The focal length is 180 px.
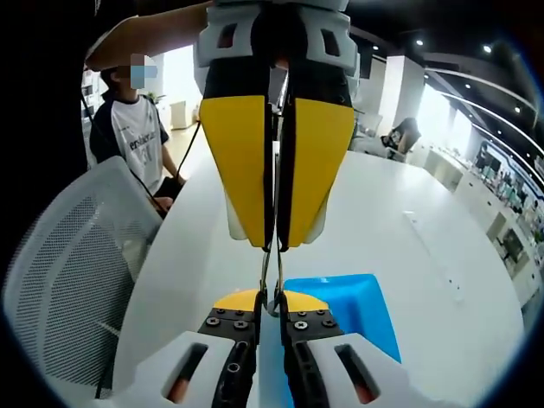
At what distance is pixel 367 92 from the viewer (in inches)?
113.11

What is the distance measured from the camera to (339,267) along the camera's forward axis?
10.44 inches

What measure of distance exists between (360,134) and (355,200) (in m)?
2.81

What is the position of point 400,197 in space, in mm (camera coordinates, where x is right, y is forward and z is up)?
(404, 476, 23)

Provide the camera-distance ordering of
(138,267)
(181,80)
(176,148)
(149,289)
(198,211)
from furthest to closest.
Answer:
(181,80), (176,148), (198,211), (138,267), (149,289)

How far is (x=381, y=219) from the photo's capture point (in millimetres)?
375

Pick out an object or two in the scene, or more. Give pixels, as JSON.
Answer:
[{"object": "thin metal tweezers", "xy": [272, 258]}]

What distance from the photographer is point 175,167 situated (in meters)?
0.83

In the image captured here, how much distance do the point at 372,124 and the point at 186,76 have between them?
3.91 meters

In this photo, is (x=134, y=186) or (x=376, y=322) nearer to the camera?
(x=376, y=322)

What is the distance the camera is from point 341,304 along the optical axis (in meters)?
0.21

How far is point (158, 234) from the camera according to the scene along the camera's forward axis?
0.28 meters

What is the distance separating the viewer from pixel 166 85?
292.7 cm

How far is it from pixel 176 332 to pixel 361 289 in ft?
0.79

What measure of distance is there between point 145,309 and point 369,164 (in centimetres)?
81.1

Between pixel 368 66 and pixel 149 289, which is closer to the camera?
pixel 149 289

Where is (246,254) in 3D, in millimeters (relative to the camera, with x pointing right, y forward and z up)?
(-40, 272, -78)

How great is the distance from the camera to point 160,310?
175mm
